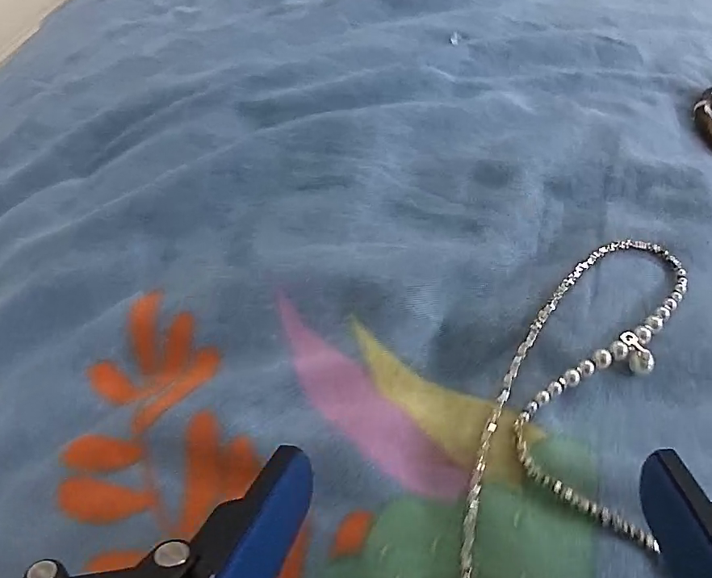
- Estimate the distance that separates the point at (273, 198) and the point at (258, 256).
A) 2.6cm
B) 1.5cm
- A
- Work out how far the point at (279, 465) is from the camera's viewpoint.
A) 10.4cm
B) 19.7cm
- A
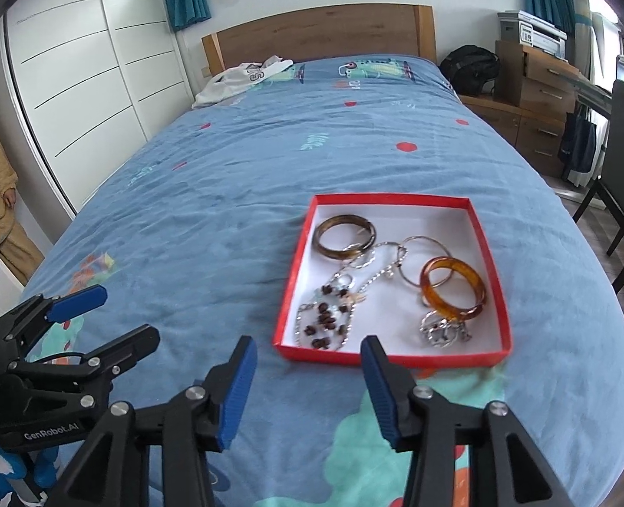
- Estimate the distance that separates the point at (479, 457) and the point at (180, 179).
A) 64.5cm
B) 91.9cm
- A
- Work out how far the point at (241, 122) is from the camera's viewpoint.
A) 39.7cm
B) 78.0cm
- B
